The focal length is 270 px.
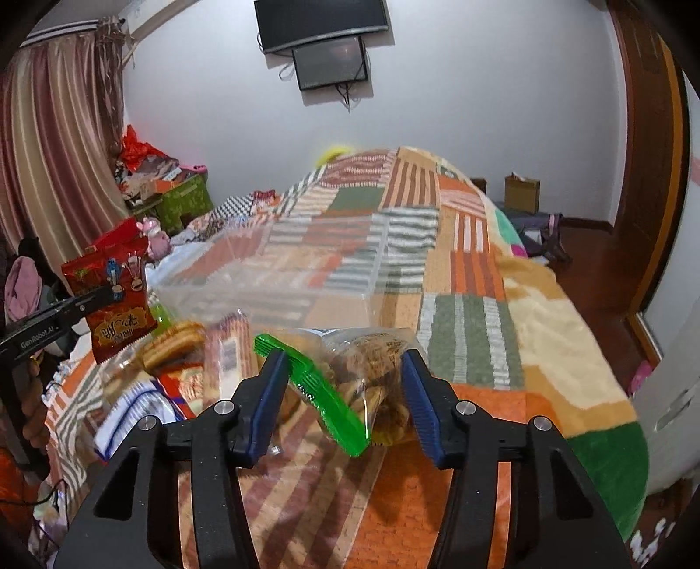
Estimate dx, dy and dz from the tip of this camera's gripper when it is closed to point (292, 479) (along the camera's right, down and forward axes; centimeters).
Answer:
(-3.2, 8.2, 0.9)

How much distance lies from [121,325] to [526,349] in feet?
1.292

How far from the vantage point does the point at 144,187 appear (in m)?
1.271

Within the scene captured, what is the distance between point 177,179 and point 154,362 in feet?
6.004

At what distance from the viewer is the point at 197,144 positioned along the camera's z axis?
5.046 ft

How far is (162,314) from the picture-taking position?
11.58 inches

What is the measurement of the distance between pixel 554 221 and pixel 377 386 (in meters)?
1.525

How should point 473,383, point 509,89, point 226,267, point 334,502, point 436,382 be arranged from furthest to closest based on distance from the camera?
point 509,89
point 226,267
point 473,383
point 334,502
point 436,382

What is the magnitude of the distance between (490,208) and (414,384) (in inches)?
21.08

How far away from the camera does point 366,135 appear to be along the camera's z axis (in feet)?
4.640

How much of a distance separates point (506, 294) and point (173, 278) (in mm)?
411

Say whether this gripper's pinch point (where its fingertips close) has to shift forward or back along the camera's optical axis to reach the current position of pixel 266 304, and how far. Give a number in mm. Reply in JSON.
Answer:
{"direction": "forward", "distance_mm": 105}

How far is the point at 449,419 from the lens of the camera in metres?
0.071

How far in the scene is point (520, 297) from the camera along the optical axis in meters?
0.272

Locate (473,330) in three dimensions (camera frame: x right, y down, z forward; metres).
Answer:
(0.126, 0.038, 0.238)

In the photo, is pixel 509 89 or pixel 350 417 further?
pixel 509 89

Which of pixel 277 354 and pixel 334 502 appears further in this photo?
pixel 334 502

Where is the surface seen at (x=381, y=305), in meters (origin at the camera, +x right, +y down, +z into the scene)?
(0.043, 0.016, 0.291)

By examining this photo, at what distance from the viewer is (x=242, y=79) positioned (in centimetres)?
123.3

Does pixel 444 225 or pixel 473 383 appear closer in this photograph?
pixel 473 383

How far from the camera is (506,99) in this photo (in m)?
1.075

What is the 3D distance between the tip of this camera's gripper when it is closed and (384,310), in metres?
0.166

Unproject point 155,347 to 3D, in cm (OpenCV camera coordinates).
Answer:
(-18.3, 5.6, 21.5)

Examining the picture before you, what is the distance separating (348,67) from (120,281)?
152.3 cm

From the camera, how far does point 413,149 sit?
74.5cm

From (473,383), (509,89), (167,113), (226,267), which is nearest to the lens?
(473,383)

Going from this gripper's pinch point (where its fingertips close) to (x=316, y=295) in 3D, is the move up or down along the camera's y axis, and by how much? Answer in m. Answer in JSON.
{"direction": "up", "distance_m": 0.033}
